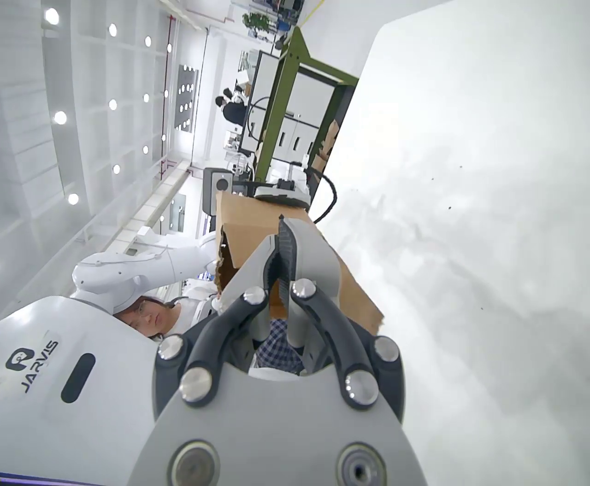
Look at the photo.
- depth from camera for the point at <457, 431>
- 21.2 cm.
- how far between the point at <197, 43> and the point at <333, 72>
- 665.0 cm.
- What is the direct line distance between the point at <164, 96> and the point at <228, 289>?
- 735.4 cm.
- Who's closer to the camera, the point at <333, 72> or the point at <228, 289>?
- The point at <228, 289>.
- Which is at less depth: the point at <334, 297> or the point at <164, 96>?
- The point at <334, 297>.
